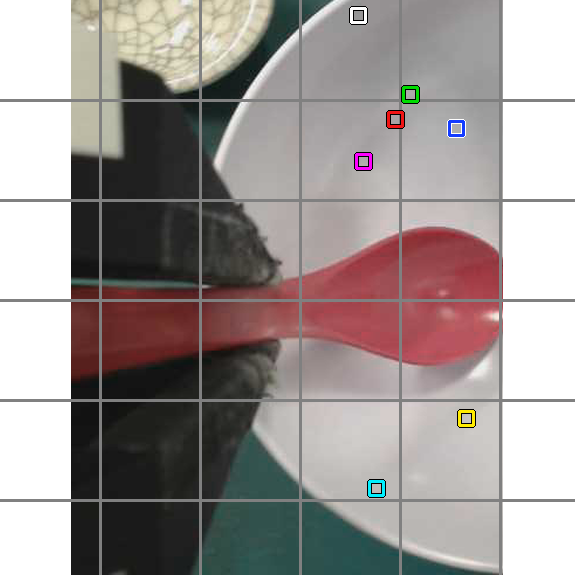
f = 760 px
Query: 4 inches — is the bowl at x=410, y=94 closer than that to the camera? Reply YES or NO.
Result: NO
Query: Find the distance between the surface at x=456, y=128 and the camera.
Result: 8.9 inches
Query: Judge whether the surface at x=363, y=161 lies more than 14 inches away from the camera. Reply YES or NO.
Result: NO
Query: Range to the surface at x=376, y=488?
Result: 7.7 inches
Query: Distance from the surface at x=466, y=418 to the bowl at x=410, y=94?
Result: 3.8 inches
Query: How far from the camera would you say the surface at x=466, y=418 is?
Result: 8.8 inches
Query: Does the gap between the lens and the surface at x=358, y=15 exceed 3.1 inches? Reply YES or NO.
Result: YES
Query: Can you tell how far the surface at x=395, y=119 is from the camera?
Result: 8.8 inches
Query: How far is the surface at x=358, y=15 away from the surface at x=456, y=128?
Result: 2.0 inches
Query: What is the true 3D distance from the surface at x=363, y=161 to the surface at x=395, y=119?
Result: 0.6 inches
